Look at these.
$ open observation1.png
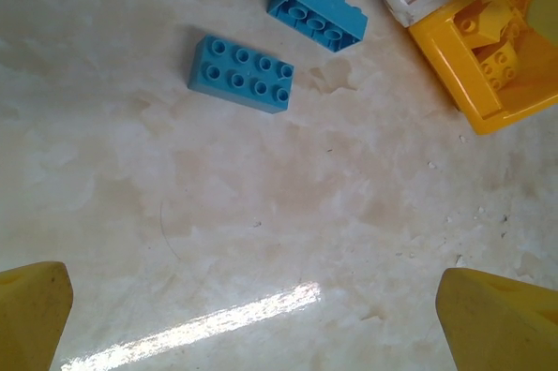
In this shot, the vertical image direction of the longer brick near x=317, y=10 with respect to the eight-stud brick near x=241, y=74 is up.
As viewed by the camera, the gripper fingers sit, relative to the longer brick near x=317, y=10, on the left.
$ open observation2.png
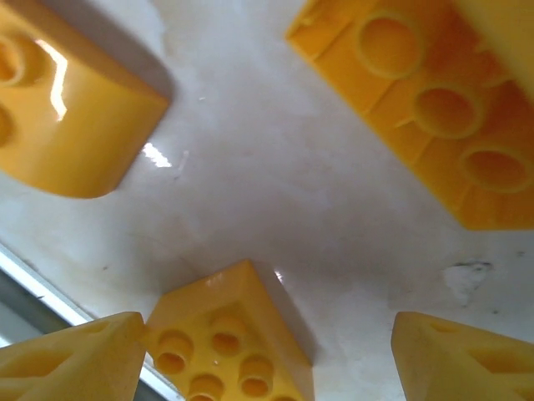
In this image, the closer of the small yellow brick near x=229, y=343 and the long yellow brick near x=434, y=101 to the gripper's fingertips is the small yellow brick.
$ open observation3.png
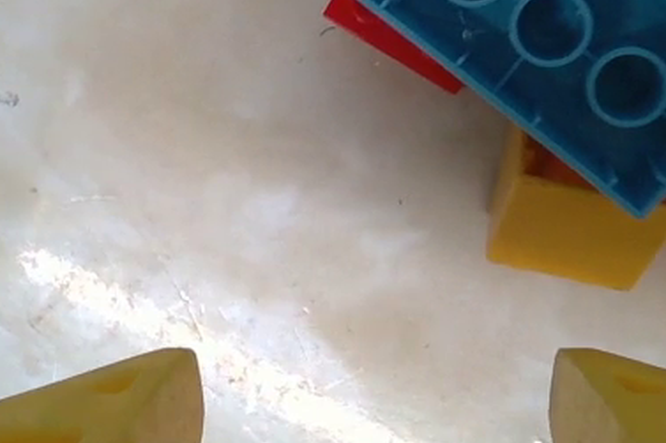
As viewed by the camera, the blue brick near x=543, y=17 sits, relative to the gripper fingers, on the right.
